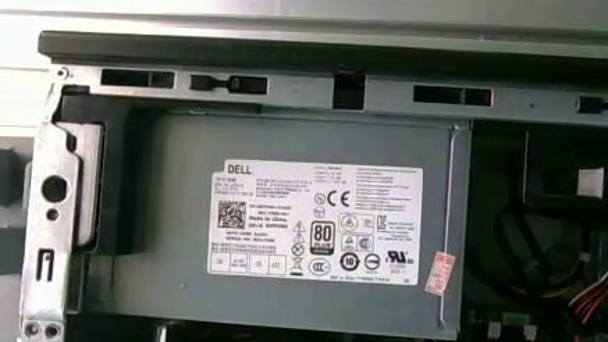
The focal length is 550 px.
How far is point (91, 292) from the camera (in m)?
0.205
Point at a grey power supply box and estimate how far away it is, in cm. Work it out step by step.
Position in the image: (278, 221)
Opposite edges: (139, 207), (463, 231)
Size in pixels = √((463 − 139)² + (231 − 207)²) = 325 px
Actual size ≈ 12.1 cm
Depth = focal length × actual size / size in pixels = 550 × 12.1 / 325 = 20.5 cm
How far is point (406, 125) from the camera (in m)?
0.201
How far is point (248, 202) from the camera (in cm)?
20.4
